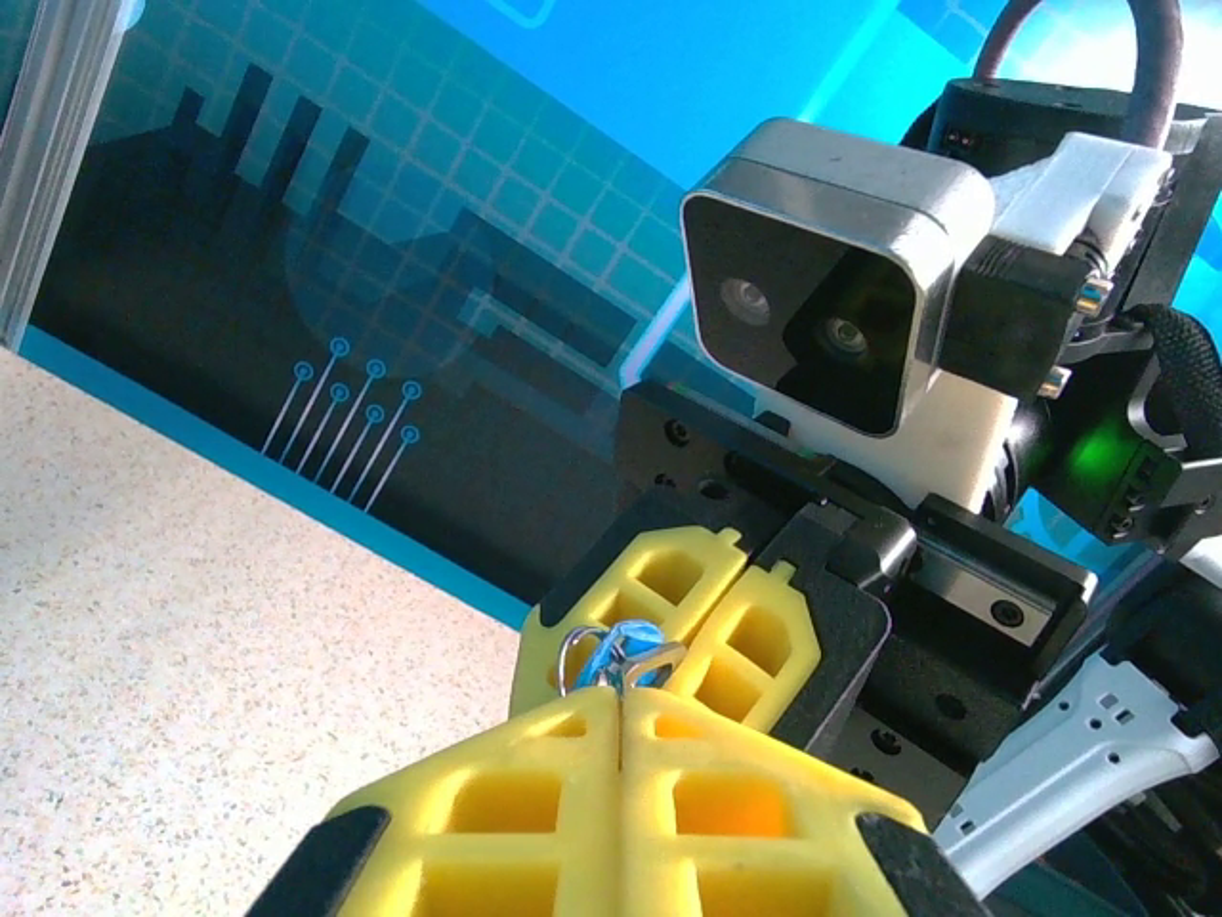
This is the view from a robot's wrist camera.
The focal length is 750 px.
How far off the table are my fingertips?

13.8in

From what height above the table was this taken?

16.0in

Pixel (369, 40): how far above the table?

14.4in

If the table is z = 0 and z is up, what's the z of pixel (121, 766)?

0.0in

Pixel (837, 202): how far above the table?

16.4in

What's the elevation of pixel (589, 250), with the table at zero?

12.8in

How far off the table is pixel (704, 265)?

15.7in

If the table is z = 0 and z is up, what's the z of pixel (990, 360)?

16.2in

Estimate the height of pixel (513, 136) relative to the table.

14.4in

